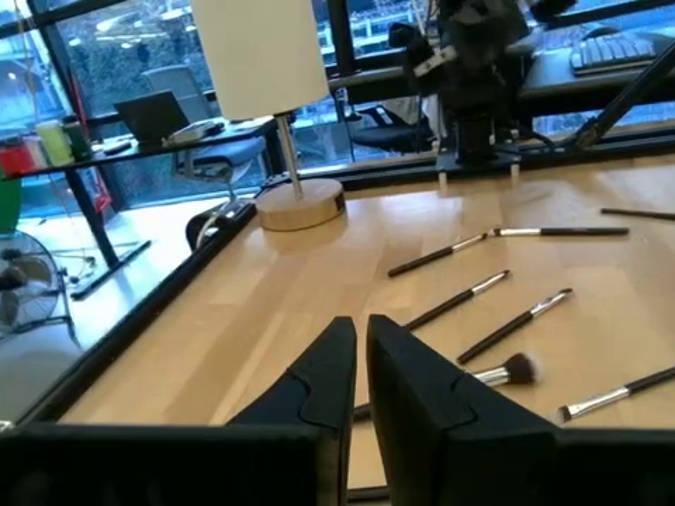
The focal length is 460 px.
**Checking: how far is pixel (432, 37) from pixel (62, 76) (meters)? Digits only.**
3.60

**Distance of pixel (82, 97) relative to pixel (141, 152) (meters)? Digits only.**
1.68

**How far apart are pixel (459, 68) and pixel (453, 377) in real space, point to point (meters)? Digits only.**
0.52

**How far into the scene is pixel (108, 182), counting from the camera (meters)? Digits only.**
3.95

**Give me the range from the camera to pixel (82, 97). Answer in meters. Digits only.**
3.33

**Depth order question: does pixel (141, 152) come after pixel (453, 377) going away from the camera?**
Yes.

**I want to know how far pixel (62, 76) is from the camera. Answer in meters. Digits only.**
3.26

